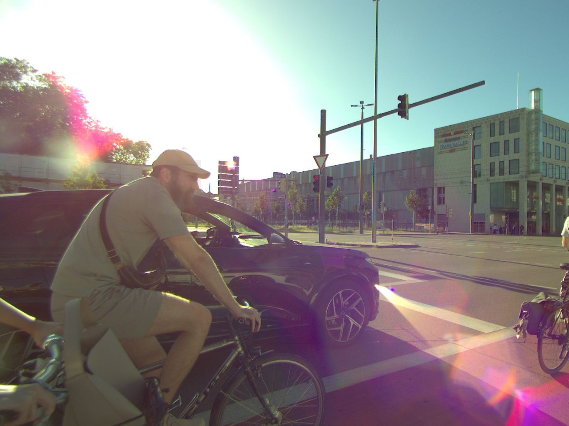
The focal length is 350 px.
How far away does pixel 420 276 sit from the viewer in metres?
8.42

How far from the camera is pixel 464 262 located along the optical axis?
35.7 ft

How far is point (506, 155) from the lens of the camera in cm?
5977

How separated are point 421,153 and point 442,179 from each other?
7925 millimetres

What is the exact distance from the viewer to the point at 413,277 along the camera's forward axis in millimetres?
8119

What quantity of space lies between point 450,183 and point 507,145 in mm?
12262

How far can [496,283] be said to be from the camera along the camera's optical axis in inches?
294

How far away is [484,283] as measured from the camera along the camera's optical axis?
7536mm

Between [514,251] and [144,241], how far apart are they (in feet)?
55.2

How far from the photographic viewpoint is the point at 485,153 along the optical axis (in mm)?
63106

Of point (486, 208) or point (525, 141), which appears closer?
point (525, 141)

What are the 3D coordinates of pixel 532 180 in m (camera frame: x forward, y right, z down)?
(62.74, 46.31, -5.82)

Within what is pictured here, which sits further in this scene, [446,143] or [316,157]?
[446,143]

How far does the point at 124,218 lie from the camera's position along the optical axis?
1.53 metres

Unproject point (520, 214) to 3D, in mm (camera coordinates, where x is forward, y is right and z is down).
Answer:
(57827, 40476, 236)

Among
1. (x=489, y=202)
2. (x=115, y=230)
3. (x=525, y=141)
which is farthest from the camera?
(x=489, y=202)

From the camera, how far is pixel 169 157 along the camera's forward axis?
67.8 inches

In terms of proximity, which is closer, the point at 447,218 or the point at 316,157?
the point at 316,157

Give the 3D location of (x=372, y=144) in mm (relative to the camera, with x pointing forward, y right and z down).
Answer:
(19527, 4982, -3741)

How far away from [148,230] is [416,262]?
10194mm

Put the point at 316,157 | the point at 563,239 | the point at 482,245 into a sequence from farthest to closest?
the point at 482,245 → the point at 316,157 → the point at 563,239

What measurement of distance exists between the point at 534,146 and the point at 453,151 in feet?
46.4

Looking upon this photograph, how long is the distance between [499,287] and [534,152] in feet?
209
